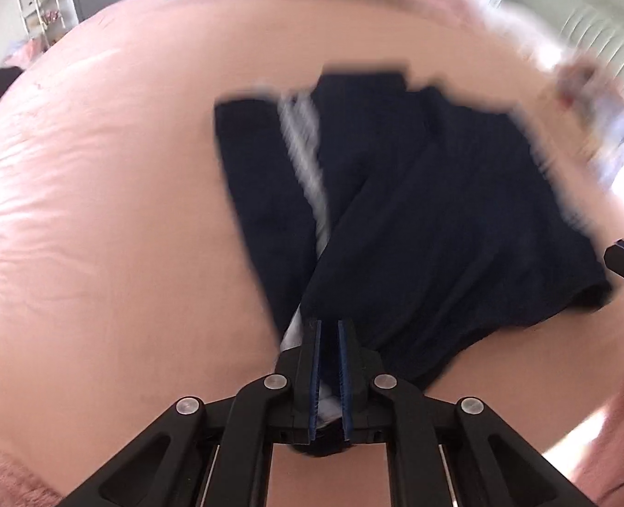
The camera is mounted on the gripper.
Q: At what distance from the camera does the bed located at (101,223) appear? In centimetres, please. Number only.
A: 13.0
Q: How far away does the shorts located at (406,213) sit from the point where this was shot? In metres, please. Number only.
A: 0.122
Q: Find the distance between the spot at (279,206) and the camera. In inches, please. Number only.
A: 4.9
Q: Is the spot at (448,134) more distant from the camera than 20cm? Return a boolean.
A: false
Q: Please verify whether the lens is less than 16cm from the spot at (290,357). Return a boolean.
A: true
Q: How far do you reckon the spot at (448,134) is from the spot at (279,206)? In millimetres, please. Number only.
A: 109
